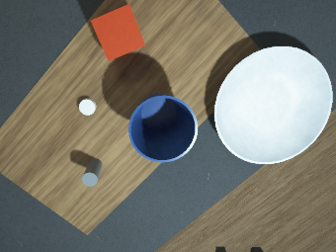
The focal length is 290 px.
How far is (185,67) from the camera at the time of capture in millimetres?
447

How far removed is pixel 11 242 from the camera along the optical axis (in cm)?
50.0

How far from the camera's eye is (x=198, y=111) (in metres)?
0.466

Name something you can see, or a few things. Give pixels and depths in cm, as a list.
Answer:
- bowl (273, 105): 47.0 cm
- cylinder (92, 172): 41.9 cm
- cup (162, 129): 46.4 cm
- block (118, 32): 37.7 cm
- cap (87, 107): 43.7 cm

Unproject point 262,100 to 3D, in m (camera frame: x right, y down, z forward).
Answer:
(0.145, -0.039, 0.466)

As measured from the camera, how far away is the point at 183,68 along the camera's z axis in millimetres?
447

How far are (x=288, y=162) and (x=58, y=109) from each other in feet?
3.403

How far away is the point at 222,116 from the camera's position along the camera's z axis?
1.482ft

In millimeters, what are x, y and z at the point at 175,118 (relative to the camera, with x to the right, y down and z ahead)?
(11, -10, 462)

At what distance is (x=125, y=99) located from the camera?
0.451 metres

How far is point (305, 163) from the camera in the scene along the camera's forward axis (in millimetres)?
1235

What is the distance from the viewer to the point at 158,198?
0.501 m
